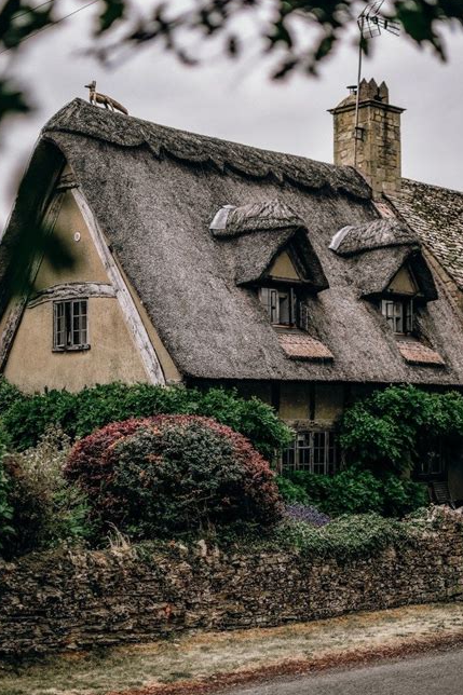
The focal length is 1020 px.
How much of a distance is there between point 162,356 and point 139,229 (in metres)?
2.61

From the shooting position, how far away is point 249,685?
34.1 feet

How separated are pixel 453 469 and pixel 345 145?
9062mm

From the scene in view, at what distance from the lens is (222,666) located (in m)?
11.1

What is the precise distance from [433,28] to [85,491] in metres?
10.6

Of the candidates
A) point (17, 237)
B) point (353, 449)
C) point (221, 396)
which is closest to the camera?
point (17, 237)

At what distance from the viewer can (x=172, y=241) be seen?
749 inches

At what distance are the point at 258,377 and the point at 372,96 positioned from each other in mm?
11338

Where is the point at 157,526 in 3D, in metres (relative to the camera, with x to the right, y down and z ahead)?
(-0.94, 2.25, 12.93)

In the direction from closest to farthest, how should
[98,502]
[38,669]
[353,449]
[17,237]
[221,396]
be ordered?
[17,237] → [38,669] → [98,502] → [221,396] → [353,449]

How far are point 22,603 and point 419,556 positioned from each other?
6563 millimetres

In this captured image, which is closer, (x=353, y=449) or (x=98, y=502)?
(x=98, y=502)

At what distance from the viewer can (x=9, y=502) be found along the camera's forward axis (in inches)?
456

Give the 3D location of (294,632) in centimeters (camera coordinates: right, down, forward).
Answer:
(79, 359, 1293)

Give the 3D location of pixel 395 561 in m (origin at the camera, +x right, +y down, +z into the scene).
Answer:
(2.37, 3.10, 14.84)

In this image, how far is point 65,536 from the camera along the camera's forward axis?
39.8ft

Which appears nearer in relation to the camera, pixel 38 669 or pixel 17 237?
pixel 17 237

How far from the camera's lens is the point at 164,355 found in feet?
58.0

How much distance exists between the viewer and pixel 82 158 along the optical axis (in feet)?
63.3

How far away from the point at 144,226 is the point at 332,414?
209 inches

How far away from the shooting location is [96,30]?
3062 mm

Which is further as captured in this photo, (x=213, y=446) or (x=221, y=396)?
(x=221, y=396)

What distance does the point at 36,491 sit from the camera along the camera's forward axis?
1172 cm
